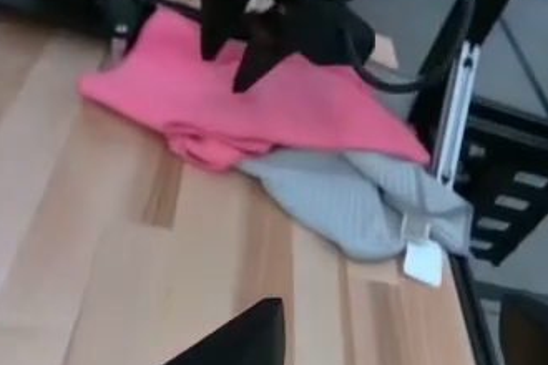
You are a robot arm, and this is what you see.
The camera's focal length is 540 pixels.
1. In the picture, do the jaws of the gripper sit to the left or to the right of the pink cloth near (311, 107)?
right
2. If the small white tag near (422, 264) stays put, which way does the pink cloth near (311, 107) go to reach it, right or left?
right
3. If the robot picked up the pink cloth near (311, 107), which way would it have to carry it in the image to reach the small white tag, down or up?
down
